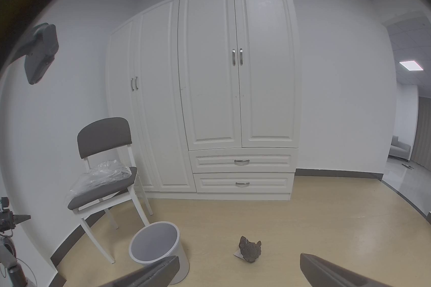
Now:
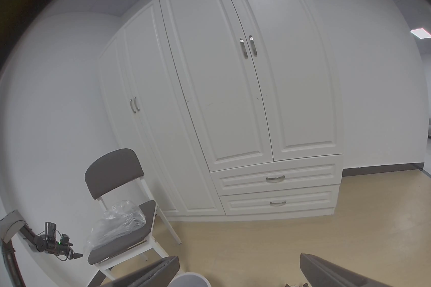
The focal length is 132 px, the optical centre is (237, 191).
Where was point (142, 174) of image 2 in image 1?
[130, 142]
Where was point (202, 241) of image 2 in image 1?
[172, 213]
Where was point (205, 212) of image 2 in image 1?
[178, 189]
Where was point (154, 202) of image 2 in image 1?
[136, 169]
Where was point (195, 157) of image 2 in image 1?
[178, 136]
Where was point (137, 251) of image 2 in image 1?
[117, 200]
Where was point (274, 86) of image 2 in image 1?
[250, 89]
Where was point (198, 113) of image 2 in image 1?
[188, 100]
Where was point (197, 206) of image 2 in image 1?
[172, 182]
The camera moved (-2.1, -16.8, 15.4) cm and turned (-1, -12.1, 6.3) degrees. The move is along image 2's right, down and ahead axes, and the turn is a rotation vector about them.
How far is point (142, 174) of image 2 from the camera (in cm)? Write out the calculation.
Same point in image 1: (130, 142)
Lens distortion: too large to triangulate
Depth ≈ 67.3 cm
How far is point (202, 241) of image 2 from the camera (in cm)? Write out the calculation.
Same point in image 1: (172, 213)
Lens distortion: too large to triangulate
Depth ≈ 93.3 cm
